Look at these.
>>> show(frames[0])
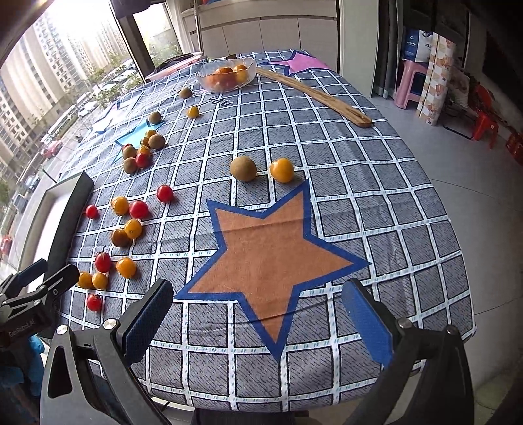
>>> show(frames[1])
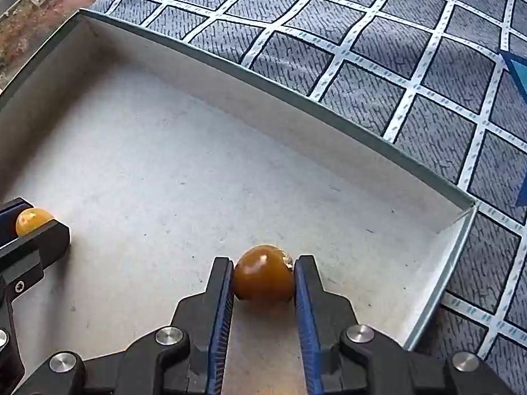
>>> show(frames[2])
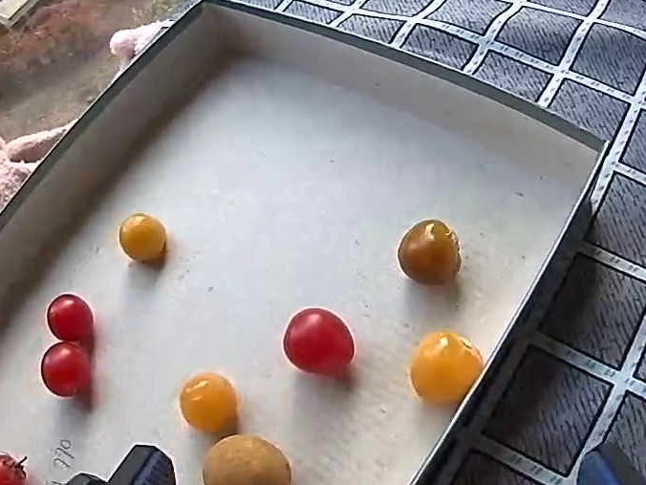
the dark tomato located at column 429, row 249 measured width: 2.3 cm
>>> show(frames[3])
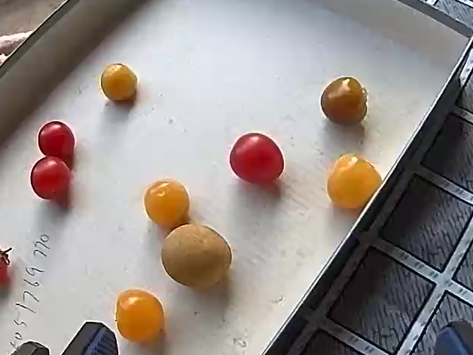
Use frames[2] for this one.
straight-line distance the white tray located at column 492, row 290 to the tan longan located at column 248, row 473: 10.9 cm
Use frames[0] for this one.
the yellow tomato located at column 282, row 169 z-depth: 19.1 cm
